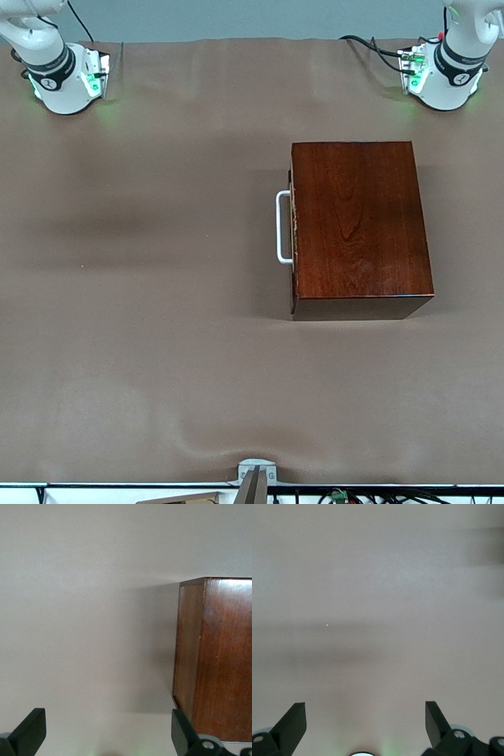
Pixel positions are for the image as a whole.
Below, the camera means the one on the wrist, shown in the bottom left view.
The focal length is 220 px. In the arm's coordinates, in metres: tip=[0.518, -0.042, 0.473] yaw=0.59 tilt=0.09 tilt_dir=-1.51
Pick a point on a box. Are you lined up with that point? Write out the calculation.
Box: pixel (242, 659)
Spot straight below the gripper: (125, 633)
Gap right in the image ~ 0.236 m
Gap up in the image ~ -0.029 m
Image right, in the arm's axes = (cos(yaw), sin(yaw)) = (cos(0.59), sin(0.59)) = (0.831, 0.556)
Image up, in the arm's axes = (-sin(yaw), cos(yaw)) = (-0.556, 0.831)
Move = gap right * image right + gap up * image up = 0.236 * (0.831, 0.556) + (-0.029) * (-0.556, 0.831) = (0.212, 0.107) m
New position = tip + move = (0.518, -0.042) + (0.212, 0.107) = (0.730, 0.065) m
Distance to move = sqrt(0.212**2 + 0.107**2) = 0.237 m
Lined up (within 0.02 m)? 0.237 >= 0.02, so no
